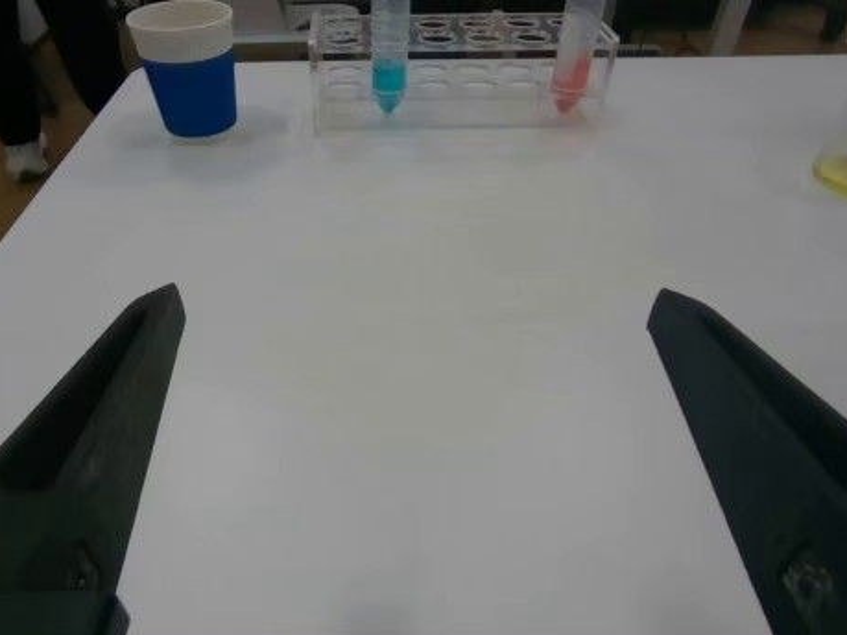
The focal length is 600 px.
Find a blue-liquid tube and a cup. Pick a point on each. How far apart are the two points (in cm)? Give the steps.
Blue-liquid tube: at (390, 91), depth ~ 47.6 cm
Cup: at (181, 30), depth ~ 40.8 cm
Gap in the image plane ~ 14.7 cm
Depth gap = 47.6 - 40.8 = 6.8 cm
Straight-line distance = sqrt(gap in the image plane**2 + depth gap**2) = sqrt(14.7**2 + 6.8**2) = 16.2 cm
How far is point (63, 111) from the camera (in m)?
2.28
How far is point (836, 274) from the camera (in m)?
0.36
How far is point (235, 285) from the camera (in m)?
0.35
